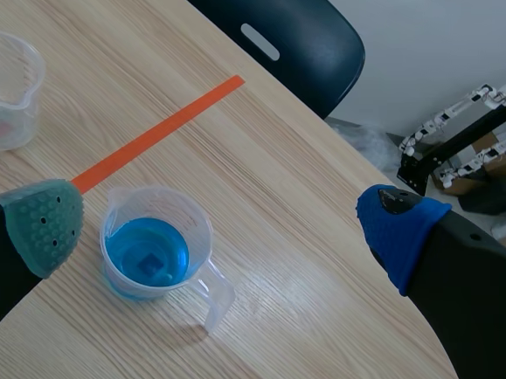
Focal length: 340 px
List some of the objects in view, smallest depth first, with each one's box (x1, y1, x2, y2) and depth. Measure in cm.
clear plastic measuring cup: [100, 186, 235, 333], 32.1 cm
orange strip: [72, 75, 245, 194], 38.2 cm
clear plastic bag: [329, 121, 401, 173], 181.3 cm

